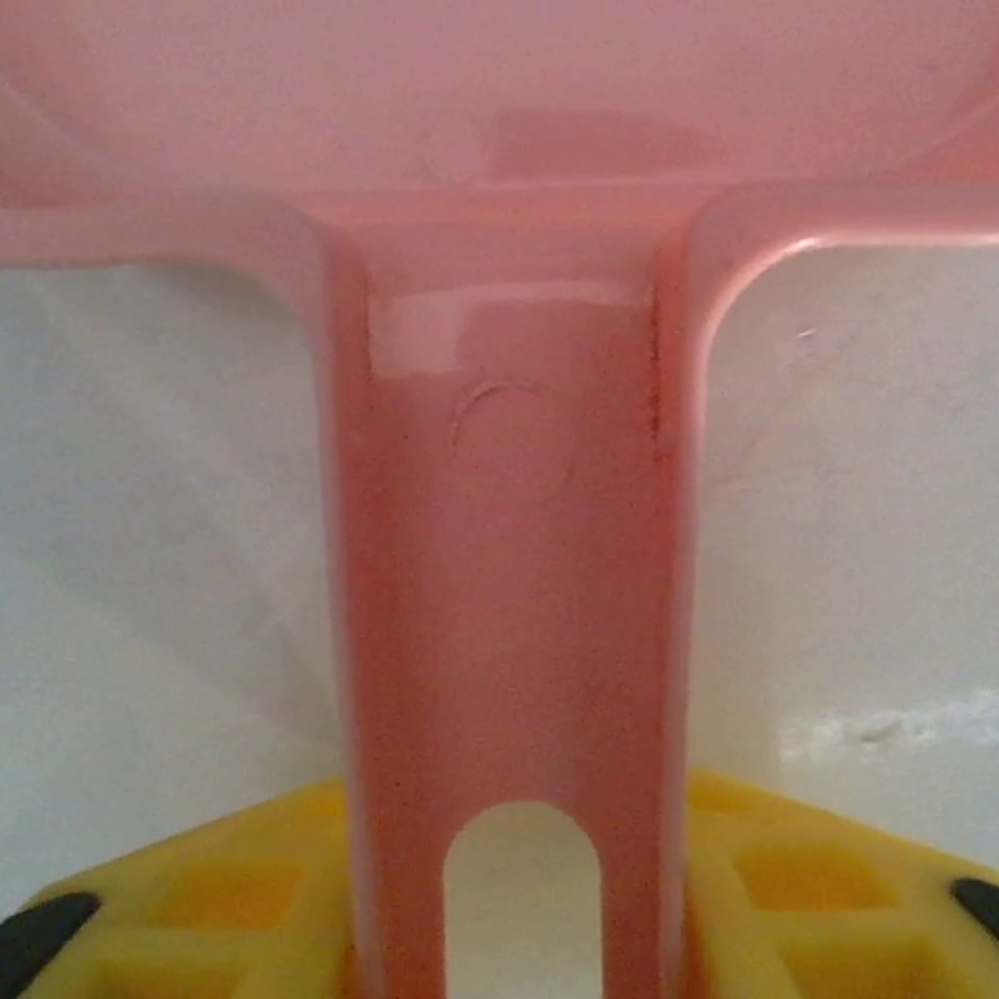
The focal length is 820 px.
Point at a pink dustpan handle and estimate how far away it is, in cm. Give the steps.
Pixel: (504, 406)
Edges: (342, 612), (685, 612)
Apparent size = 685 - 342 = 343 px
Real size ≈ 2.6 cm
Distance = focal length × real size / apparent size = 820 × 2.6 / 343 = 6.2 cm
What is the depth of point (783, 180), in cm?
8.3
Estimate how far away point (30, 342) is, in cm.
9.0
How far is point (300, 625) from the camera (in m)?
0.094
